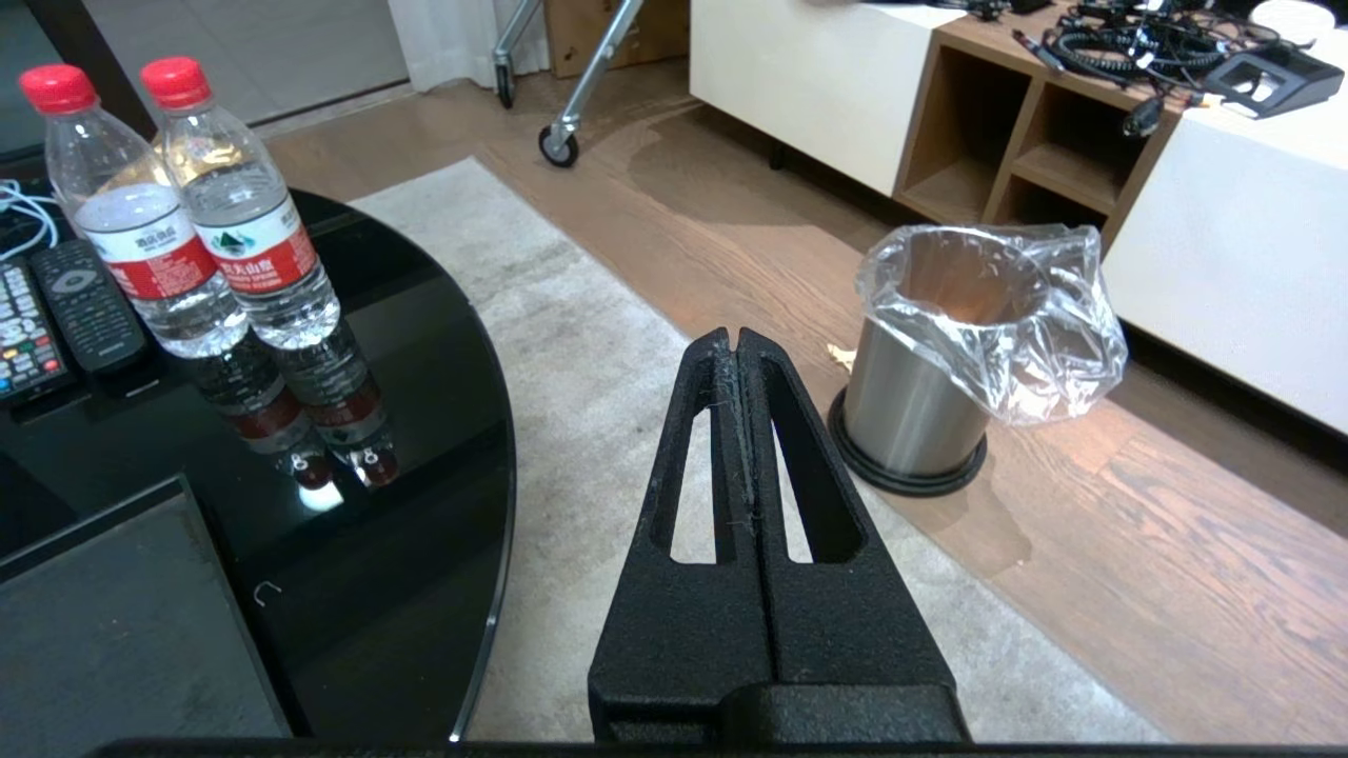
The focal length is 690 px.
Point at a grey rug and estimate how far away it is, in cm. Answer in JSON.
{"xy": [587, 343], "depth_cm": 119.4}
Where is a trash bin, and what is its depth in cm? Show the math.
Location: (990, 343)
Opposite edges: (855, 361), (1125, 359)
Size in the image = √((1125 − 855)² + (361 − 359)²) = 270 px
Real size ≈ 31.1 cm
Distance from the camera = focal length × real size / size in the image = 690 × 31.1 / 270 = 79.5 cm
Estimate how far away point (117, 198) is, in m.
0.425
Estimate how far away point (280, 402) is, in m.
0.489
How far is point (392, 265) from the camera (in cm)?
60.9
